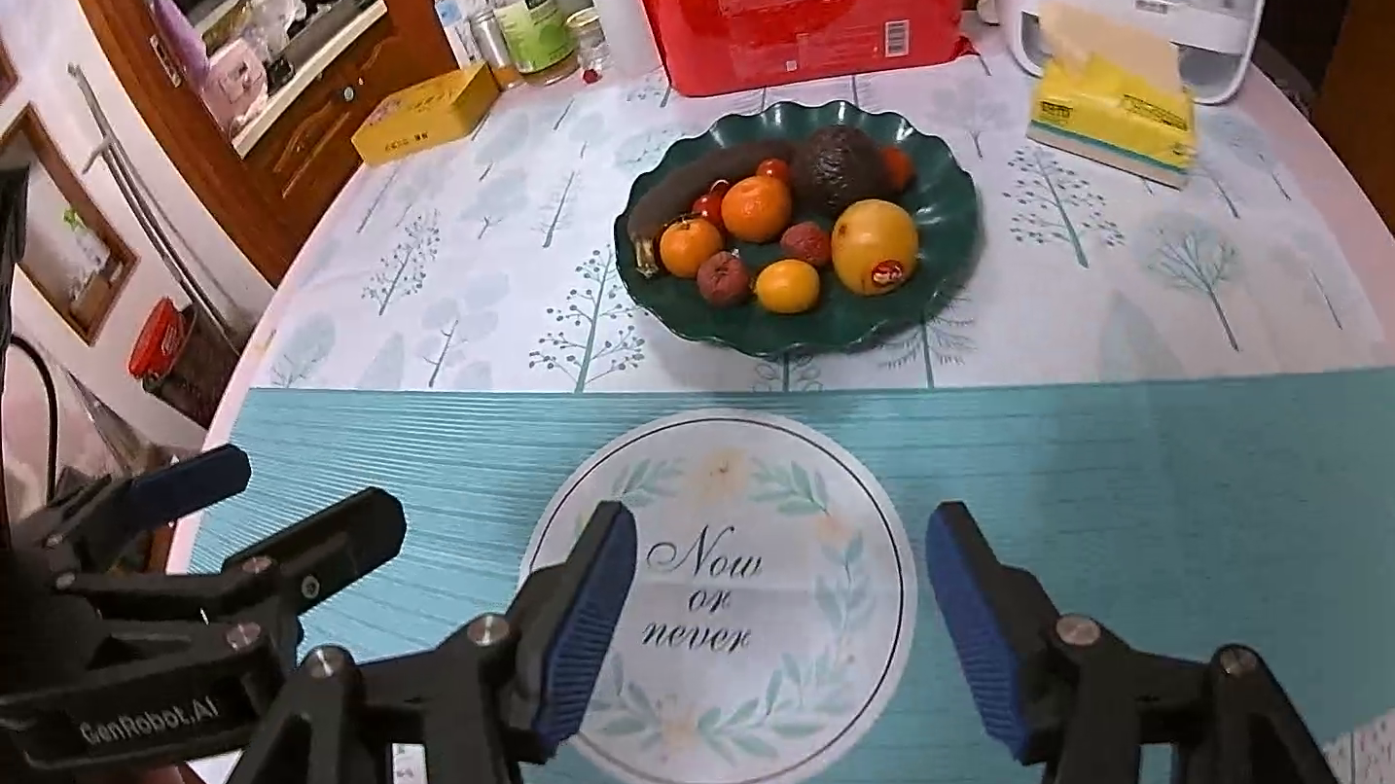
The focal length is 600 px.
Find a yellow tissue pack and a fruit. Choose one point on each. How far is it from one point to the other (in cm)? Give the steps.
Yellow tissue pack: at (1094, 107), depth ≈ 36.9 cm
Fruit: at (873, 238), depth ≈ 32.0 cm
Difference across the image ≈ 21.9 cm
Depth difference = 36.9 - 32.0 = 4.9 cm
Straight-line distance = √(difference across the image² + depth difference²) = √(21.9² + 4.9²) = 22.4 cm
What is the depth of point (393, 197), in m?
0.530
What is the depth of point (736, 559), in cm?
27.7
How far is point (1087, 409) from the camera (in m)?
0.293
